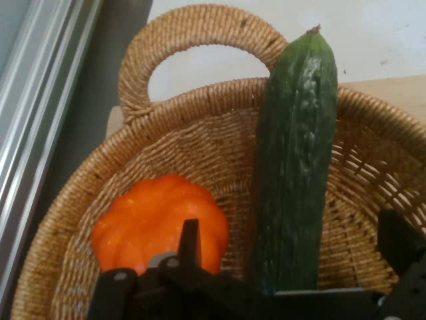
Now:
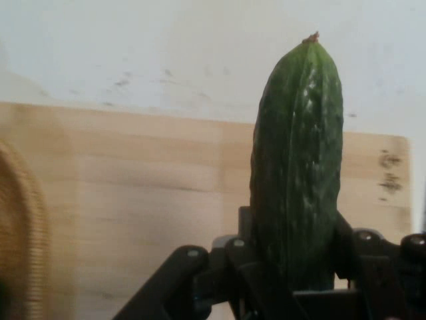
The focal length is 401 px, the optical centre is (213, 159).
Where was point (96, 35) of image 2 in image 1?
out of view
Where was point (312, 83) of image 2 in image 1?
moved
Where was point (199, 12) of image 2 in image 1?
out of view
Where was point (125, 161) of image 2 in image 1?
out of view
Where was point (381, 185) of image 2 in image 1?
out of view
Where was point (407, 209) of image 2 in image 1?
out of view
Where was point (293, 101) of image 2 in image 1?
moved
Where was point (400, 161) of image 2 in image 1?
out of view
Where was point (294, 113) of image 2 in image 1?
moved
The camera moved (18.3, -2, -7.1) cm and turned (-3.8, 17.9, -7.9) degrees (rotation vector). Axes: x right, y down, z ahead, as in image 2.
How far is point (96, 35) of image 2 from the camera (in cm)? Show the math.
Same point in image 1: out of view, so can't triangulate
Depth ≈ 40.6 cm
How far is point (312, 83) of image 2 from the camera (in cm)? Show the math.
Same point in image 1: it moved, so can't triangulate
Depth ≈ 13.8 cm
